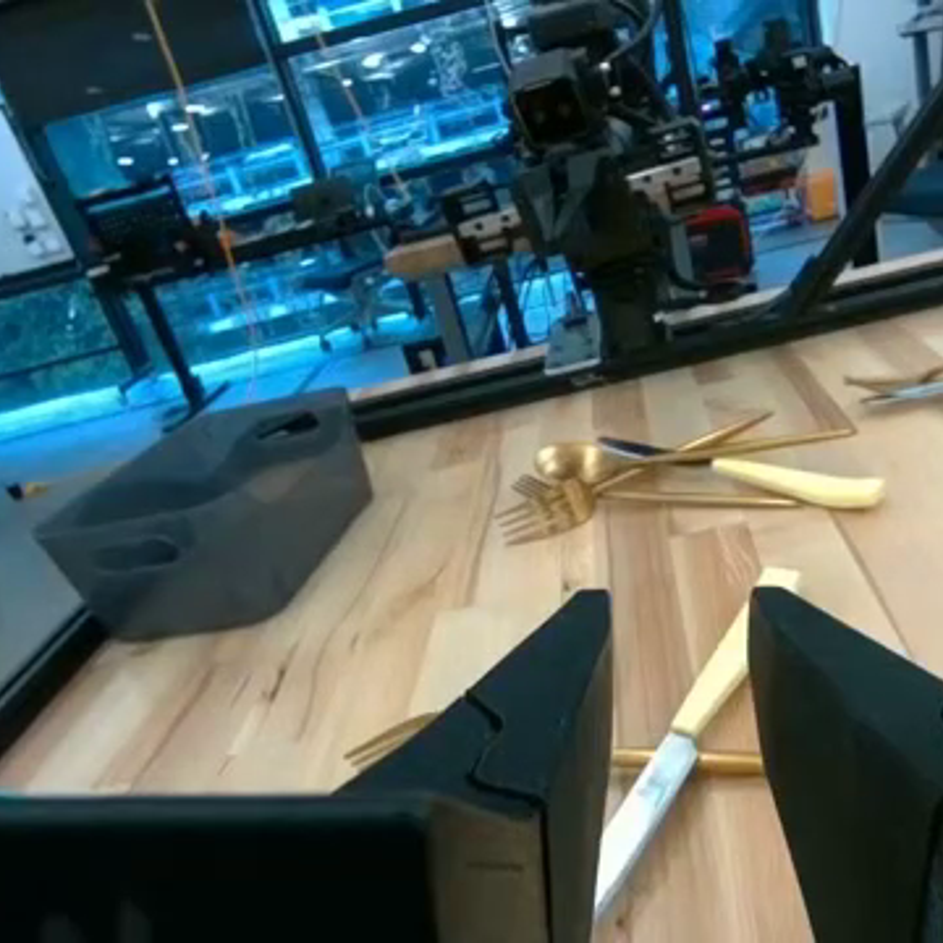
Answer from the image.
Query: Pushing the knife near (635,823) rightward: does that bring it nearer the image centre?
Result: No
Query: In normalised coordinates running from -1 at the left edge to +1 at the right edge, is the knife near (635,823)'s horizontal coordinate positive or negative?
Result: Positive
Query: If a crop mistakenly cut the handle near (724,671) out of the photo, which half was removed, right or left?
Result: Right
